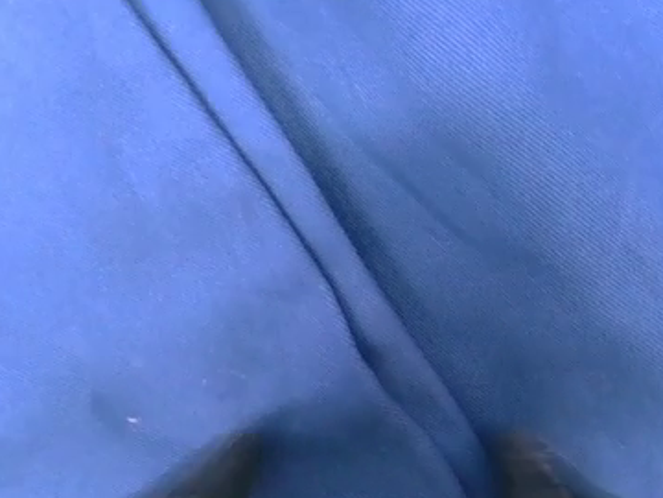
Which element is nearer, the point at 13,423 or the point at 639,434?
the point at 639,434

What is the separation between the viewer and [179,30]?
0.143 m

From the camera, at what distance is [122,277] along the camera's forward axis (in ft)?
0.505

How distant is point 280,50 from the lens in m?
0.143

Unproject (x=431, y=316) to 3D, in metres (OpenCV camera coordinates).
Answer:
(0.021, 0.014, 0.149)

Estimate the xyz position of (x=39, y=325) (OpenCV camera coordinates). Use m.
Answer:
(-0.061, 0.016, 0.158)

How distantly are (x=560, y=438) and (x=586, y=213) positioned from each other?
0.150 feet

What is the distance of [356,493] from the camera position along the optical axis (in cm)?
14.8

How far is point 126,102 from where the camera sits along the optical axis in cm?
14.7

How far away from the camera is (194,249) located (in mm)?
151

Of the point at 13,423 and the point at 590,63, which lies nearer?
the point at 590,63

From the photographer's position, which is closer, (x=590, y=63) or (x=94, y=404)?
(x=590, y=63)

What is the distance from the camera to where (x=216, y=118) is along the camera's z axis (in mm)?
146

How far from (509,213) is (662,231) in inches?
1.23

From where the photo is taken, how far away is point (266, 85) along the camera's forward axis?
0.475ft

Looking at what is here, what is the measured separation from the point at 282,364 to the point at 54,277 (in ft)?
0.165

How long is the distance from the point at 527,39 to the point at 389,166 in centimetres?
3.6

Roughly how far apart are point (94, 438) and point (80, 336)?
23mm

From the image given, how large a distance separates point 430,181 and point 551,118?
0.027m

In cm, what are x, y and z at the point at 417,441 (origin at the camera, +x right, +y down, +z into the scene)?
(1.8, 4.0, 14.7)

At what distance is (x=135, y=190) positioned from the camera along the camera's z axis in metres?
0.151
